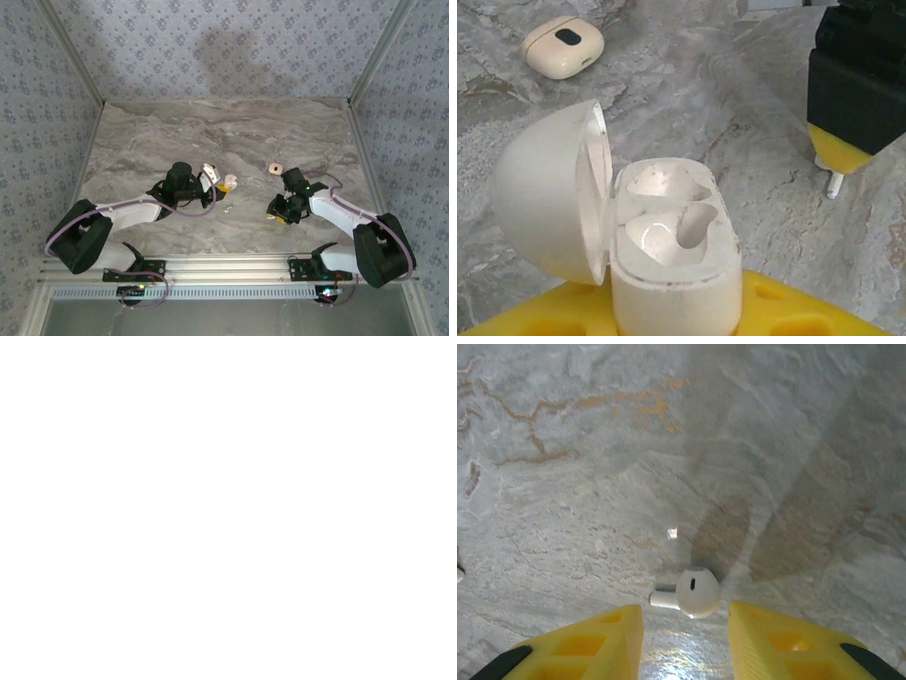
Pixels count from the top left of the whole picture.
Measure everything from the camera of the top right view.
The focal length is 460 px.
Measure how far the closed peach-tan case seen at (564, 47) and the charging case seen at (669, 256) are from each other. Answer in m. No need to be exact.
Best guess: 0.26 m.
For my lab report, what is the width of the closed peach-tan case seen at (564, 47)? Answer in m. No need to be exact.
Probably around 0.05 m.
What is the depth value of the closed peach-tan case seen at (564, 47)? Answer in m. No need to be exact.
It's about 0.30 m away.
